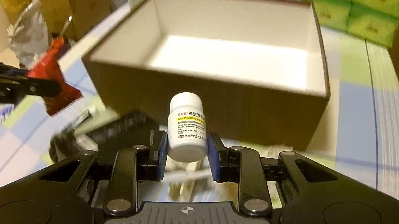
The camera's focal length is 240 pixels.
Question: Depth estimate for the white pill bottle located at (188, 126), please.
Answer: 13.1 centimetres

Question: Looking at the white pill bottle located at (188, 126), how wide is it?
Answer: 2.2 centimetres

